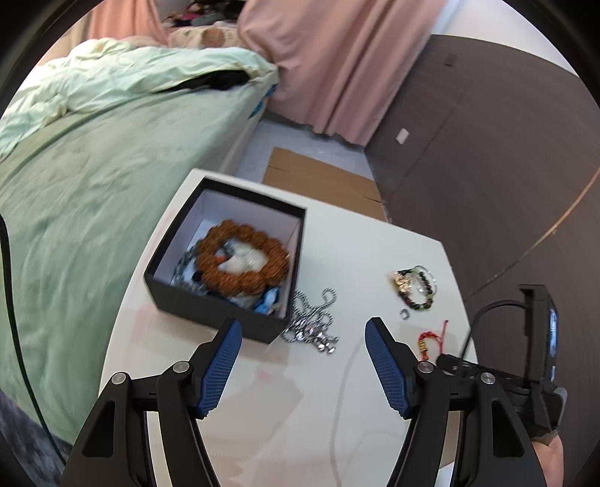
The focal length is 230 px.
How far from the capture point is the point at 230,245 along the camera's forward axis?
214mm

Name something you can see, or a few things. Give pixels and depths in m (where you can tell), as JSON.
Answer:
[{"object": "black box", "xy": [210, 304], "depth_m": 0.139}, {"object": "brown beaded bracelet", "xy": [244, 258]}]

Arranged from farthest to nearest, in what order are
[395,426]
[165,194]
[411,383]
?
[165,194] → [395,426] → [411,383]

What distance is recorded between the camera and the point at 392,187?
118.5 centimetres

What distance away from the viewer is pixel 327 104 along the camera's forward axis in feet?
4.156

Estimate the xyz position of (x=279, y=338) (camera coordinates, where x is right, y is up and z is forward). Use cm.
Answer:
(-1.9, -6.8, 19.5)

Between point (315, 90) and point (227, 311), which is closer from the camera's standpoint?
point (227, 311)

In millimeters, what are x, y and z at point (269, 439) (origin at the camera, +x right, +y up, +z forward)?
(-25, -139, 139)

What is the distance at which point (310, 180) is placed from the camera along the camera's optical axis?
114.4cm

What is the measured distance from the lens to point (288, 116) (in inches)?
55.60

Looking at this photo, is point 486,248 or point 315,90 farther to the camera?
point 315,90

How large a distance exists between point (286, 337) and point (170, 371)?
13.4 centimetres

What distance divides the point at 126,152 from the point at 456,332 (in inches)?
22.41

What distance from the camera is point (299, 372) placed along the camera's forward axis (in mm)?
181

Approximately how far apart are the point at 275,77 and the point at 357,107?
607 mm

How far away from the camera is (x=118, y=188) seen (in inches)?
8.53

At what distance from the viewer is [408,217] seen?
3.303ft

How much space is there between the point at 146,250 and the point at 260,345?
144 mm
